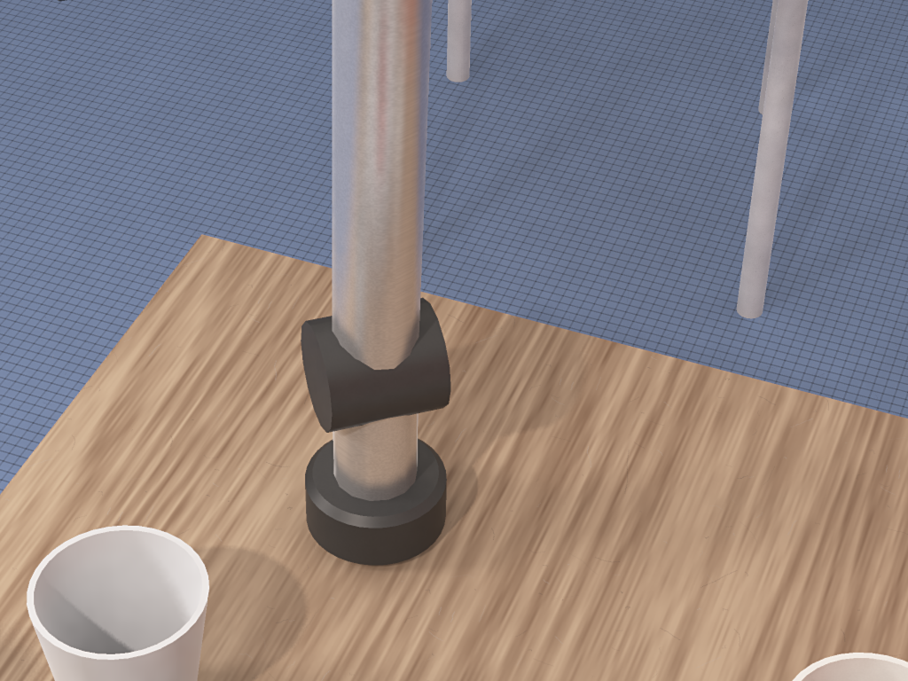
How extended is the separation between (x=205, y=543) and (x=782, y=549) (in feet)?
0.976

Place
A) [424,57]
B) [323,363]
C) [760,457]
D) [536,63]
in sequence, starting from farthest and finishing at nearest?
[536,63], [760,457], [323,363], [424,57]

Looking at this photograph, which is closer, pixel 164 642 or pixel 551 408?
pixel 164 642

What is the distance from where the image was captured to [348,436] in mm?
1073

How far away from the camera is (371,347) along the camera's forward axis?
102.6cm

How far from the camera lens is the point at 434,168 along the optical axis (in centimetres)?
251.4

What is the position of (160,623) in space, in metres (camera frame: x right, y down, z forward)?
(-0.140, 0.135, 1.034)

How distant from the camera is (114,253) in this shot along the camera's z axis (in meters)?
2.384

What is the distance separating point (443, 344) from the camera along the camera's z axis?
1.045 metres

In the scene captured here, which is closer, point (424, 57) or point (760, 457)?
point (424, 57)

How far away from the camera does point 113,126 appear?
100.97 inches

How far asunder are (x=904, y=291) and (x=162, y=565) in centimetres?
149.2

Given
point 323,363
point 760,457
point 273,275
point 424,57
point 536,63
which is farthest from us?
point 536,63

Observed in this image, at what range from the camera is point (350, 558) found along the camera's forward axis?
43.48 inches

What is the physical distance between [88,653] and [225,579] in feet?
0.516

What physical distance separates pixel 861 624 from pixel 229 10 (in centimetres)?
183.2

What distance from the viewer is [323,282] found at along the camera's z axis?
1281 millimetres

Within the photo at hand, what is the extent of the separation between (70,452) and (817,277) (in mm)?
1355

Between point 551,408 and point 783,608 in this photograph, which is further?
point 551,408

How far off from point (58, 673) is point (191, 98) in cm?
169.8

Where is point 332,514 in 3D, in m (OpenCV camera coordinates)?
(-0.061, 0.087, 1.092)

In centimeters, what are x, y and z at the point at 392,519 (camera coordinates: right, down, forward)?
(-3.1, 8.9, 108.9)

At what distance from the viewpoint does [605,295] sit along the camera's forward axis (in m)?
2.345
